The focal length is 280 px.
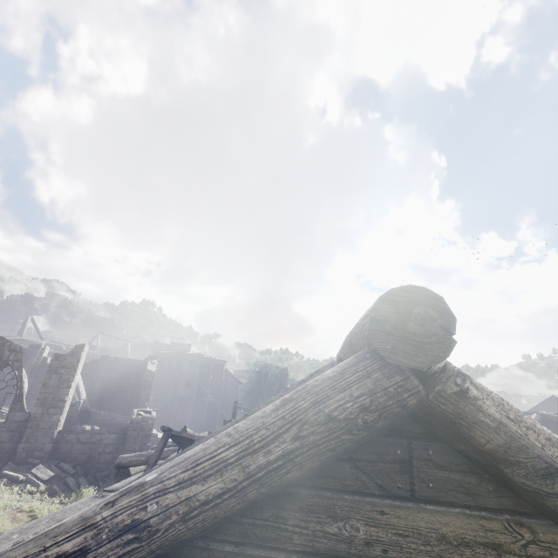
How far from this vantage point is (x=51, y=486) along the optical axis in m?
12.7

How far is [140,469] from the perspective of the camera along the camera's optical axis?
10508mm

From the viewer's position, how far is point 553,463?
135 cm

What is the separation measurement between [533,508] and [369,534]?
2.81 ft

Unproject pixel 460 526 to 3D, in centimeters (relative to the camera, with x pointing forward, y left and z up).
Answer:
(145, -94, -128)

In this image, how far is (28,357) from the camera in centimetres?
2570

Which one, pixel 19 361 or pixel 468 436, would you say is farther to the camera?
pixel 19 361

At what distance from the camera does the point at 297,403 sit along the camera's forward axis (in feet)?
4.99

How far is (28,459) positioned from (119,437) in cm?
391

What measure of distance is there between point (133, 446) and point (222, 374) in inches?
1028

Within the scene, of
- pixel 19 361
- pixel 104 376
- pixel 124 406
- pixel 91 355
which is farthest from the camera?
pixel 91 355

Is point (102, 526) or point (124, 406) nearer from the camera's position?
point (102, 526)

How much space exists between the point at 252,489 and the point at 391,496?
0.75 m

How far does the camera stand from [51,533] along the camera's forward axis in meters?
1.56

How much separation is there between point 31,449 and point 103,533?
18.5 m

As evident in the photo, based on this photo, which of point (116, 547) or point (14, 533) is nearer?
point (116, 547)

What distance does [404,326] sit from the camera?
1484 millimetres

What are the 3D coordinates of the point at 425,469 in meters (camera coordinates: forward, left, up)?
(1.53, -0.81, -1.05)

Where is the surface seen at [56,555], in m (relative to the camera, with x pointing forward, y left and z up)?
(1.43, 1.14, -1.42)

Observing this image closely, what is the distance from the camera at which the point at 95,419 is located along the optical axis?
65.2ft

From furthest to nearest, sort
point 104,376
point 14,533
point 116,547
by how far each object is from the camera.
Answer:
point 104,376 > point 14,533 > point 116,547

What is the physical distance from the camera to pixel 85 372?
103ft

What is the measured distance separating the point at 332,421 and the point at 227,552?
0.91m
